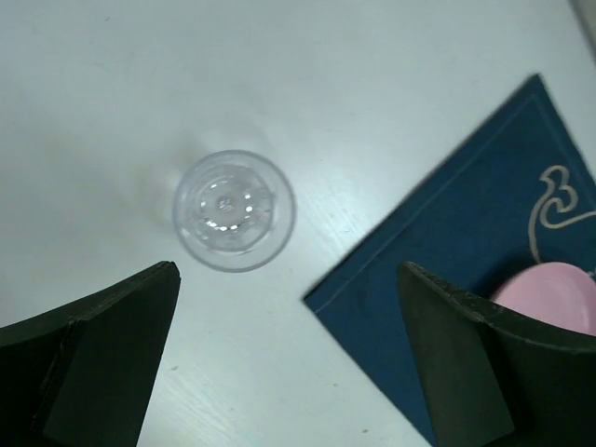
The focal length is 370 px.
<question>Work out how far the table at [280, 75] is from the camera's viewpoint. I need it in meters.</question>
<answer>0.328 m</answer>
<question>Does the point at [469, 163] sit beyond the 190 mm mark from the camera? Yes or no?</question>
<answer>yes</answer>
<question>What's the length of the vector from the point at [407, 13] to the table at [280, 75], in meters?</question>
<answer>0.146 m</answer>
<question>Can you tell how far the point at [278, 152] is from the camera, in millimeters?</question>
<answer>336 mm</answer>
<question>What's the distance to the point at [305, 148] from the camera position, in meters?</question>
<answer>0.343 m</answer>
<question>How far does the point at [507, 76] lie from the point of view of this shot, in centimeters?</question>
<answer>39.5 cm</answer>
